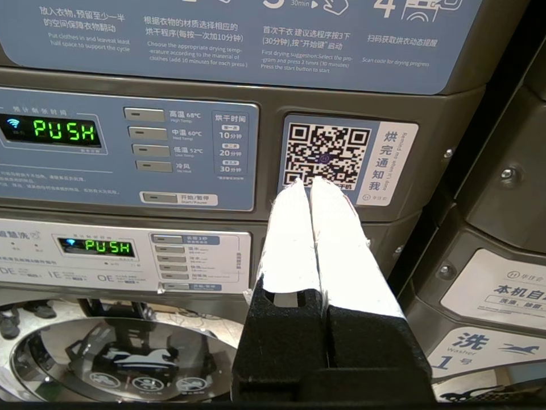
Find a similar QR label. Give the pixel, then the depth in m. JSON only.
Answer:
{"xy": [327, 157], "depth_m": 0.292}

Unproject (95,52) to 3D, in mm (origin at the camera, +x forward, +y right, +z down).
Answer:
(227, -108, -93)

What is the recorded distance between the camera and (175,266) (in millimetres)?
382

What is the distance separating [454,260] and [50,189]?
1.276 ft

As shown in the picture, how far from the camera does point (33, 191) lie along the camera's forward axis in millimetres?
310

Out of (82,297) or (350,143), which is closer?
(350,143)

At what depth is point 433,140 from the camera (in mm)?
288

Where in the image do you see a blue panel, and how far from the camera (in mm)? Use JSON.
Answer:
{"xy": [82, 144], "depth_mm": 275}

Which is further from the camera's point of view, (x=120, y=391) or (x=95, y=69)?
(x=120, y=391)

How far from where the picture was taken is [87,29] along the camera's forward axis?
0.713 ft

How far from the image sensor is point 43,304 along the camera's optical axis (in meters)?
0.477

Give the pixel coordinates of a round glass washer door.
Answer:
[100, 353]

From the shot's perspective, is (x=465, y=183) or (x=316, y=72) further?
(x=465, y=183)

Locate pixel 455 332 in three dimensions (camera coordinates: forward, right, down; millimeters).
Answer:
(445, 223, 155)

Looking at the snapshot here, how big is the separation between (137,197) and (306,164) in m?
0.145

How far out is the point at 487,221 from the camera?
0.339 m

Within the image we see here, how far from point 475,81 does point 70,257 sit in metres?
0.393

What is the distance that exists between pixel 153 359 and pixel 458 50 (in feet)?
1.899

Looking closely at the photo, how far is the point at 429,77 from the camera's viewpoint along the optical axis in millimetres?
246

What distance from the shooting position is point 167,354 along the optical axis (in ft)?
1.884
